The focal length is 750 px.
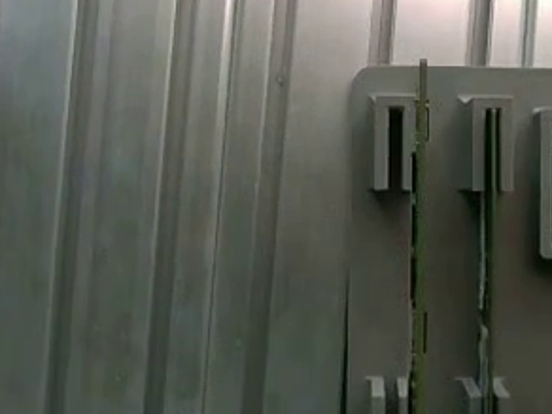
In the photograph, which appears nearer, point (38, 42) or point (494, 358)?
point (494, 358)

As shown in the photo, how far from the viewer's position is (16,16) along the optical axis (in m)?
0.313

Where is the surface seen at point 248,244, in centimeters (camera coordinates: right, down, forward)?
(-1.0, 1.5, 30.7)

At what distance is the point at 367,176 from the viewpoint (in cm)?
29.5

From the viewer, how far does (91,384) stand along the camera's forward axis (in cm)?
31.5

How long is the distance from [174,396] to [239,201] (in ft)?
0.270

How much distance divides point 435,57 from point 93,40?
14.0 centimetres

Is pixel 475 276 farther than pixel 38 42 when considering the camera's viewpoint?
No

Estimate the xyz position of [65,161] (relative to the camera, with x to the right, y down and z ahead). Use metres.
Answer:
(-0.084, -0.019, 0.313)

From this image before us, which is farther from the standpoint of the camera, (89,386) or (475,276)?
(89,386)

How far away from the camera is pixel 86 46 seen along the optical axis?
31.3cm

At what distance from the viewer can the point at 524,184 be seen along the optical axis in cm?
28.5

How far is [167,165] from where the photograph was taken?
310 mm

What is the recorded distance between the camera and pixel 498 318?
289 mm

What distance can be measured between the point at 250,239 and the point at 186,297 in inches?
1.37

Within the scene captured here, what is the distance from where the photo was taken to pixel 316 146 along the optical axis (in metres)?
0.301

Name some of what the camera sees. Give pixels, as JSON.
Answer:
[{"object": "ram", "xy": [420, 254]}]

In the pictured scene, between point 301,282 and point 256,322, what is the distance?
2.4cm
